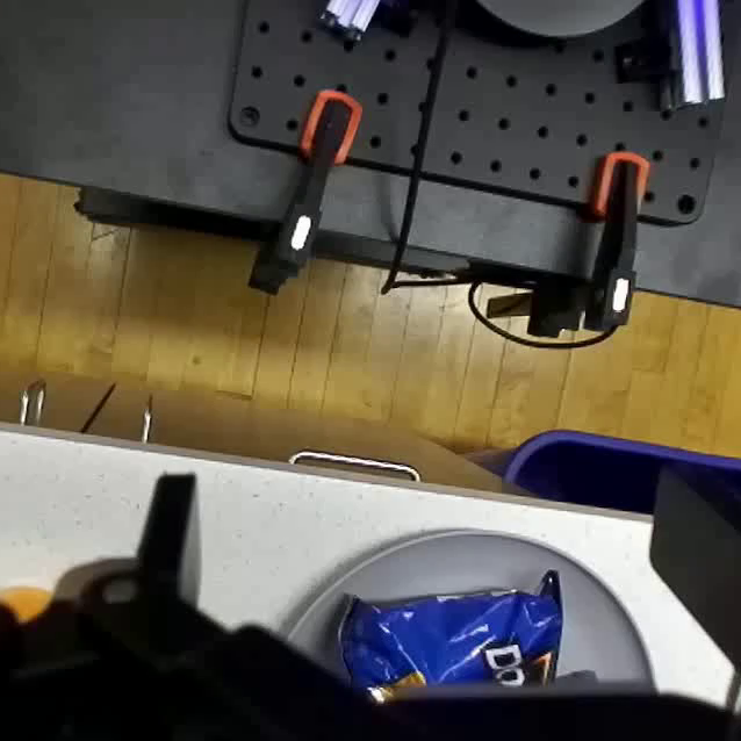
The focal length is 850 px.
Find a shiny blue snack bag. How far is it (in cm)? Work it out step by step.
Pixel: (474, 637)
Edge pixels: (342, 654), (561, 625)
Apparent size = sqrt((561 - 342)^2 + (654 - 625)^2) = 221 px
Real size: about 13.5 cm
Distance from the camera = focal length * real size / apparent size = 850 * 13.5 / 221 = 51.9 cm
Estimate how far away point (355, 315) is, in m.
1.407
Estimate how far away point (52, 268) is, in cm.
133.8
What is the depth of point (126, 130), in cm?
49.8
